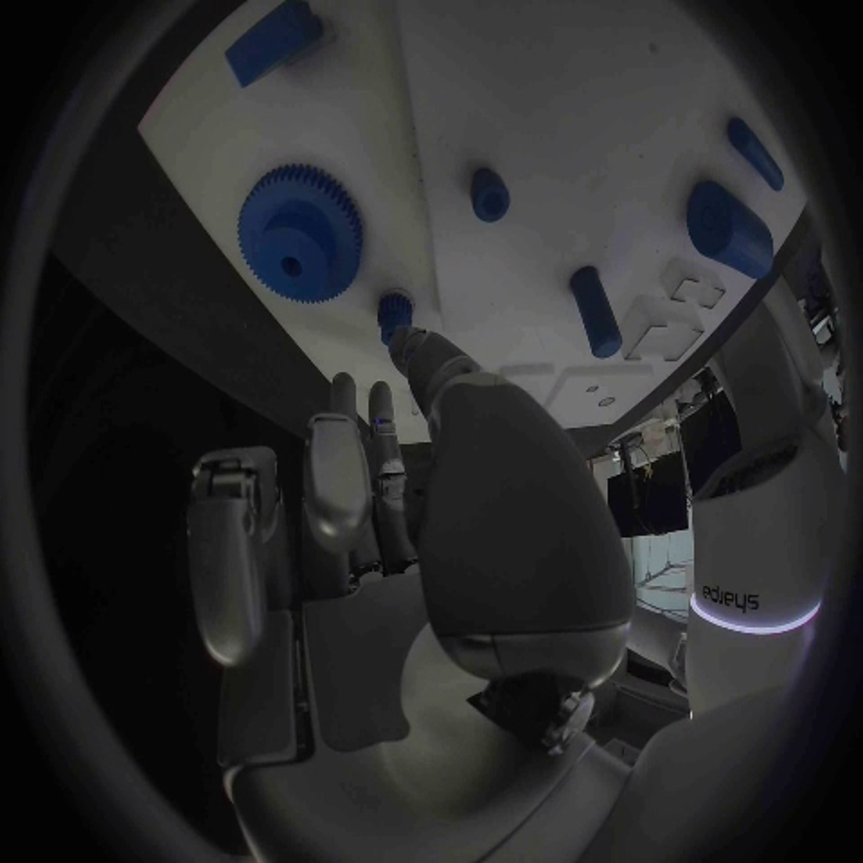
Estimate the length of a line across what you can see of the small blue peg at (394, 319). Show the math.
Physical size ~ 2.0 cm
Endpoints: (378, 319), (412, 319)
Apparent size = 412 - 378 = 34 px
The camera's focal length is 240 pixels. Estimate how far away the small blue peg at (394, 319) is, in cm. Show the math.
Distance = focal length * physical size / apparent size = 240 * 2.0 / 34 = 14.1 cm
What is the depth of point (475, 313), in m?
0.132
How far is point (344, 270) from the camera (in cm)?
10.4
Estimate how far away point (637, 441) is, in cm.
108.1
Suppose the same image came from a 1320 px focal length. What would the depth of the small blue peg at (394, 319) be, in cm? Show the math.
Distance = focal length * physical size / apparent size = 1320 * 2.0 / 34 = 77.6 cm
